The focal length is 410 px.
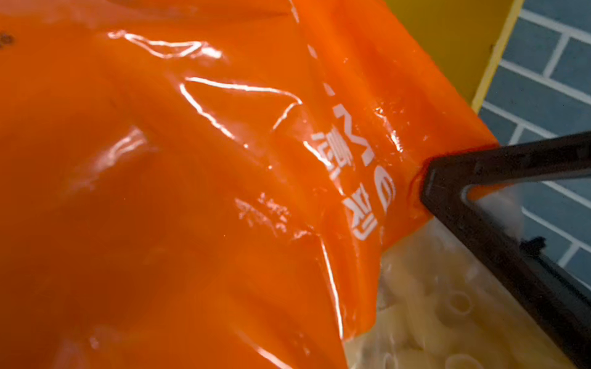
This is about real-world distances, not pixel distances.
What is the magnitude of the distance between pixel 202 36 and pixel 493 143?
0.289 ft

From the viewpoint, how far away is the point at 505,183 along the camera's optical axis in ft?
0.339

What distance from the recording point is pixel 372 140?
0.123 m

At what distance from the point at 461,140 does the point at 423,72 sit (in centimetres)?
2.2

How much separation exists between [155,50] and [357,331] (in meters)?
0.076

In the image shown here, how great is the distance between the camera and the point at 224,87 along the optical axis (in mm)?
93

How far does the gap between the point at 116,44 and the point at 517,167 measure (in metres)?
0.094

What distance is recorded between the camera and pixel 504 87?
37.2 cm

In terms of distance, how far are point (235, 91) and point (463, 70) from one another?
152 millimetres

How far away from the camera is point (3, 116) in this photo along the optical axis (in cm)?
6.8

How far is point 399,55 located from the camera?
0.125 m

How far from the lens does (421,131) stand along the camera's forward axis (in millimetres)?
125

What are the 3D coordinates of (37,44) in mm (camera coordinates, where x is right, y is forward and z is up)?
(-45, 74, 23)

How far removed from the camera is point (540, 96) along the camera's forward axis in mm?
355

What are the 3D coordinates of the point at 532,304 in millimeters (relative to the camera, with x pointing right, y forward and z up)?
(53, 89, -25)

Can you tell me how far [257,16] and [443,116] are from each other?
6.1 cm

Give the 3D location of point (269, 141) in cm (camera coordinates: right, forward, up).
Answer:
(-0.6, 9.7, 0.9)

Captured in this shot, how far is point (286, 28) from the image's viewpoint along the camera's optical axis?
0.368ft
